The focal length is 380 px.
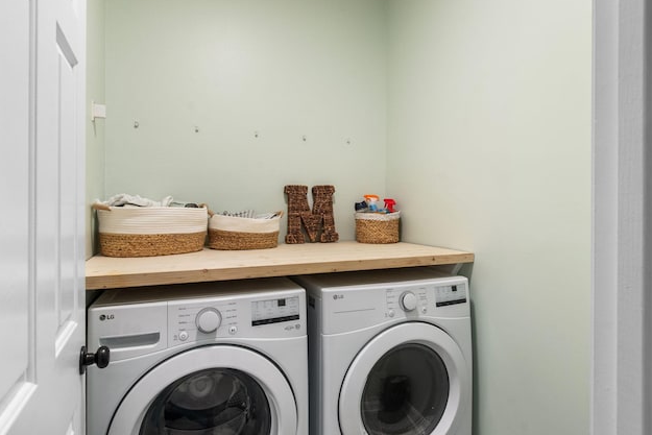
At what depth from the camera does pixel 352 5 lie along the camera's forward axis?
6.97ft

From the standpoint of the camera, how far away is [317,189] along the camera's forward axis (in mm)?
2020

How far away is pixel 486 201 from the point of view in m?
1.45

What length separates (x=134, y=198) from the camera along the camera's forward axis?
149 centimetres

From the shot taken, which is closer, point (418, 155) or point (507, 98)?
point (507, 98)

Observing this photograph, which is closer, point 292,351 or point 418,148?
point 292,351

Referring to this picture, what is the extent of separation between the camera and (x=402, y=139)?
2.03 metres

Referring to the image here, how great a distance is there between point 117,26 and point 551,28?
1760 mm

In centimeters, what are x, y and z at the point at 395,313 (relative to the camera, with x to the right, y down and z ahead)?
(25, 35, 137)

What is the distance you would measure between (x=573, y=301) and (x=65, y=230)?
1340mm

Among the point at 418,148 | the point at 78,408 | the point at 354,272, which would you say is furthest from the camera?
the point at 418,148

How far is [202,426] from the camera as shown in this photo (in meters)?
1.25

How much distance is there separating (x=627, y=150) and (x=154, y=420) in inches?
53.3

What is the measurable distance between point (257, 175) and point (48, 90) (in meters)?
1.36

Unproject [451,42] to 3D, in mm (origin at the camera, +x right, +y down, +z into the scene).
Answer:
(545, -764, 1637)

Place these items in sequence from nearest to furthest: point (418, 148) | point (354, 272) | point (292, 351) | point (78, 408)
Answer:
point (78, 408) < point (292, 351) < point (354, 272) < point (418, 148)

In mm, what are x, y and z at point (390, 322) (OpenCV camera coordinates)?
(233, 380, 1360)

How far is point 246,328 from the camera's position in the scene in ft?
3.89

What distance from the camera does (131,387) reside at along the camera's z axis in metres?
1.07

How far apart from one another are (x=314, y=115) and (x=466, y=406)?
5.06 ft

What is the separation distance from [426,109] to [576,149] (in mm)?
810

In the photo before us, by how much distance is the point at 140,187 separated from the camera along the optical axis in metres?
1.74

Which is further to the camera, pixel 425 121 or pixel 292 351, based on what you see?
pixel 425 121
